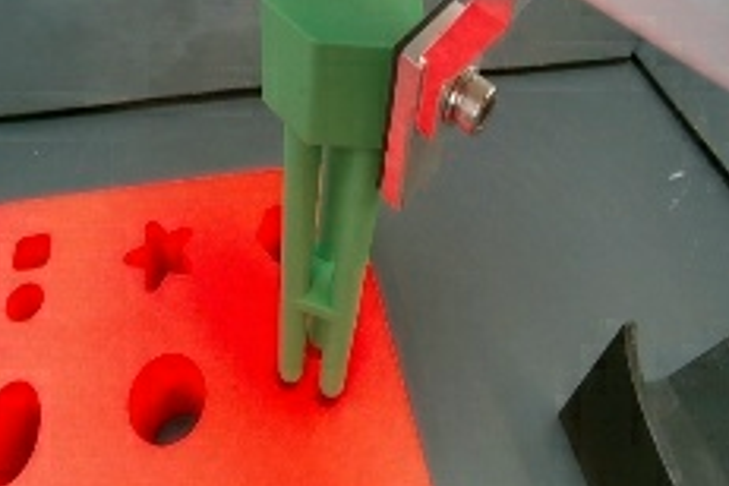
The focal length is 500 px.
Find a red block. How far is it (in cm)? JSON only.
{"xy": [58, 364], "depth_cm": 23.6}
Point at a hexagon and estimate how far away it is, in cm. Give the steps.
Position in the image: (332, 29)
Edges: (263, 41), (396, 41)
Apparent size = 396 - 263 = 133 px
Real size ~ 3.4 cm
Depth = focal length * real size / apparent size = 500 * 3.4 / 133 = 12.8 cm
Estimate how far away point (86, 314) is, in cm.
25.0
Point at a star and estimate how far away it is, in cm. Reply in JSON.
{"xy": [162, 254], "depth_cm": 29.0}
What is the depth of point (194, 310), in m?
0.256
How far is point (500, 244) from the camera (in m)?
0.364
